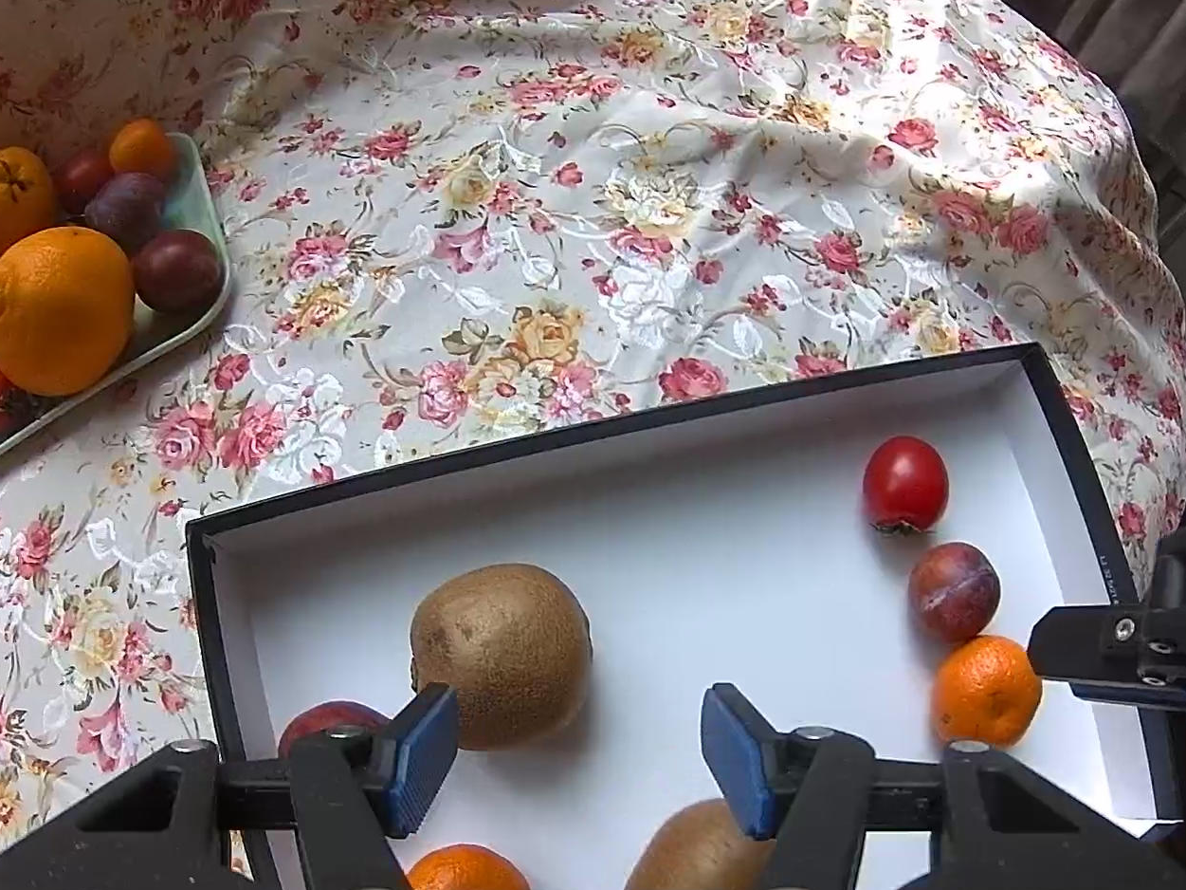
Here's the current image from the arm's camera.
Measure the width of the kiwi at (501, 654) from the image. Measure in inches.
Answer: That'd be about 2.0 in.
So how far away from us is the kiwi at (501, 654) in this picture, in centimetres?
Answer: It's 18.5 cm away.
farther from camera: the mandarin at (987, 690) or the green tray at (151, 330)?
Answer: The more distant is the green tray.
